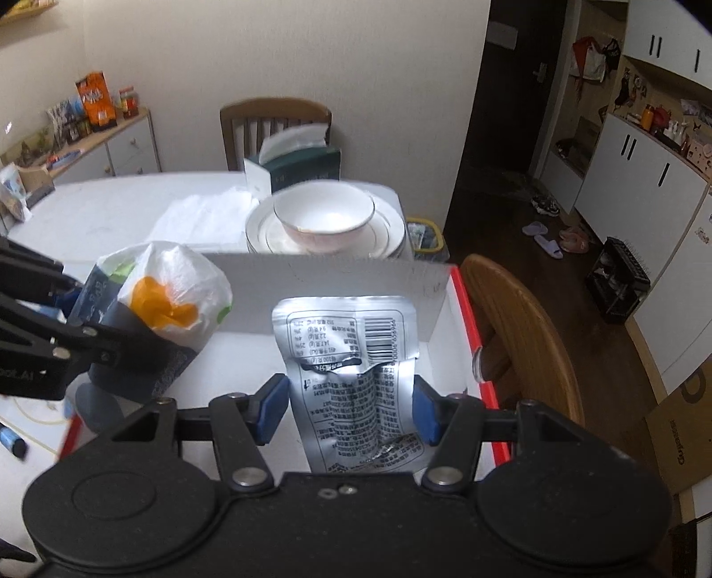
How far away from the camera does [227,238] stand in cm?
46.2

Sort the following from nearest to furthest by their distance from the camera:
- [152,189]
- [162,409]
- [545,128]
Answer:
[162,409] < [152,189] < [545,128]

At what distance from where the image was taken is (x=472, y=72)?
0.903m

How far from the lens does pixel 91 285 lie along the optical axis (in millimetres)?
127

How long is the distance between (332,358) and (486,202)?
2370mm

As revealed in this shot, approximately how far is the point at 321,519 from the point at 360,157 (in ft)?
4.289

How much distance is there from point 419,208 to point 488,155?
1.741 metres

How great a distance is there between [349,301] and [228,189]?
0.516m

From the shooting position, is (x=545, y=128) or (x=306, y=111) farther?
(x=545, y=128)

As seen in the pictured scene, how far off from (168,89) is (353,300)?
1400mm

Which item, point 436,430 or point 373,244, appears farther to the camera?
point 373,244

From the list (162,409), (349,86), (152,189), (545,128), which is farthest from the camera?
(545,128)

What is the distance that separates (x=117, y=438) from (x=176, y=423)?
0.018 metres

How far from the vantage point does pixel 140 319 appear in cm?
13.3

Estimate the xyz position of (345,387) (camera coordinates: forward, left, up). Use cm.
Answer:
(13.5, 0.1, -3.5)

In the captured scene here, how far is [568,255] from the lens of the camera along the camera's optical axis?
1812mm

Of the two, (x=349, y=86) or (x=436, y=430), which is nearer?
(x=436, y=430)

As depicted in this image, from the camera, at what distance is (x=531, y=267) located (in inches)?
66.55

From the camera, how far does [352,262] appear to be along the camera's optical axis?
0.275m

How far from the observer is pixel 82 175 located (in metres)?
0.765

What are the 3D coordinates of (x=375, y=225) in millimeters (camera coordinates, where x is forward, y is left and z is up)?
(434, -36, 105)

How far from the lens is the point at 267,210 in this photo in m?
0.437

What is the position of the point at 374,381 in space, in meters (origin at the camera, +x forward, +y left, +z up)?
(0.139, -0.011, -0.033)
